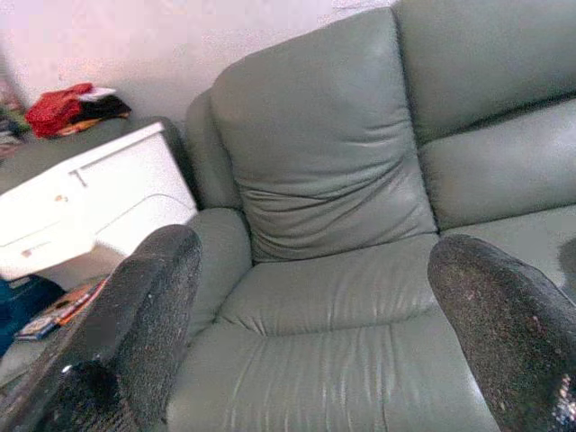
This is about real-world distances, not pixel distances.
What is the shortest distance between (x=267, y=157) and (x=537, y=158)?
25.66 inches

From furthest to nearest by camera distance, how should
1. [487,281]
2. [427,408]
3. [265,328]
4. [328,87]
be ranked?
[328,87] > [265,328] > [427,408] > [487,281]

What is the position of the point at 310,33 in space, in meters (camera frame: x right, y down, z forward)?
(0.052, -0.492, 0.995)

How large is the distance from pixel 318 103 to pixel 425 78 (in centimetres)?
27.0

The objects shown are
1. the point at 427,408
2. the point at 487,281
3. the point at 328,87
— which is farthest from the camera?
the point at 328,87

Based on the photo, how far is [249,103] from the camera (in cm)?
100.5

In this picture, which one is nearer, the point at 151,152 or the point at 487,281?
the point at 487,281

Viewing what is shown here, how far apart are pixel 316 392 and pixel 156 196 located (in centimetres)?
69.0

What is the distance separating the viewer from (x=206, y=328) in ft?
2.71

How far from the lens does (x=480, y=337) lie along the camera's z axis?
0.268ft

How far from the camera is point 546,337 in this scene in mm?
61

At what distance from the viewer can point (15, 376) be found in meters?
0.81

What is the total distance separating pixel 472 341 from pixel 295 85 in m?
0.94

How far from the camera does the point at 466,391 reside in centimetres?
51.5

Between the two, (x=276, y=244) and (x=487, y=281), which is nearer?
(x=487, y=281)

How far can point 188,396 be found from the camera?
2.228 feet

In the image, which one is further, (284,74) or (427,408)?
(284,74)

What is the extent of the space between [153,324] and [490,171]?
0.96 m

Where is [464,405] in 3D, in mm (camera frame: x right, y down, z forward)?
(241, 264, 506)

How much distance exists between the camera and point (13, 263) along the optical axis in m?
0.94

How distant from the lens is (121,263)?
0.250ft

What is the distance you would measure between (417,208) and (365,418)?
552 millimetres

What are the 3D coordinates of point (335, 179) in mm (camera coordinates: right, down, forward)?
(114, -91, 952)
